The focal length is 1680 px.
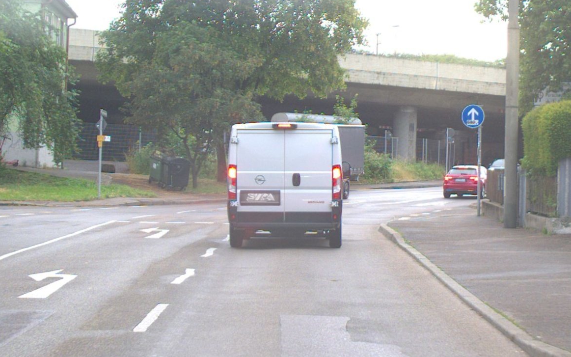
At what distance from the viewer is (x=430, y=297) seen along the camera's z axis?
64.1ft

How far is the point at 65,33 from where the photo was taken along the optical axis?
74.6 m

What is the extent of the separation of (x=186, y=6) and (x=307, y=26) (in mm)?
5438

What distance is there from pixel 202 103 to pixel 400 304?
173 feet

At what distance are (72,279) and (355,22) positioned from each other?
57.4m

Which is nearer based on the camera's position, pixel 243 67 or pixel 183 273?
pixel 183 273

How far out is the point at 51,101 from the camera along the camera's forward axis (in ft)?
207

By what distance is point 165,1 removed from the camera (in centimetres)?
7585

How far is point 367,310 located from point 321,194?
11.3 metres

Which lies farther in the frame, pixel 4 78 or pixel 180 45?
pixel 180 45

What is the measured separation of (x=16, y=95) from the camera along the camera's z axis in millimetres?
62582

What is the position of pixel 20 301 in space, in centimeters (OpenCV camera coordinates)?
(-284, 131, 1809)

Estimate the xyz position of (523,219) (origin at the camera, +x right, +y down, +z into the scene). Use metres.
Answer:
(5.10, 0.88, 36.07)

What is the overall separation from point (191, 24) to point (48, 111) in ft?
39.8

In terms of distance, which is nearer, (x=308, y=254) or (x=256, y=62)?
(x=308, y=254)

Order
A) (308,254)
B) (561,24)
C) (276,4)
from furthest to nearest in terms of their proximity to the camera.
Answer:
(276,4) → (561,24) → (308,254)

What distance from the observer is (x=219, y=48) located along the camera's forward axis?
2807 inches

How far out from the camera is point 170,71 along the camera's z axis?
71.8m

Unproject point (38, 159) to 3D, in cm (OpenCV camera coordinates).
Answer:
(-1051, -78, 7156)

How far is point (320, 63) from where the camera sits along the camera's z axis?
77350 mm

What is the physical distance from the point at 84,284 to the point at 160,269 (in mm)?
3253

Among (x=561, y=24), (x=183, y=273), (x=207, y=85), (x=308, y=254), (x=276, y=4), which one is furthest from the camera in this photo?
(x=276, y=4)

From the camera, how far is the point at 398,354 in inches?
539
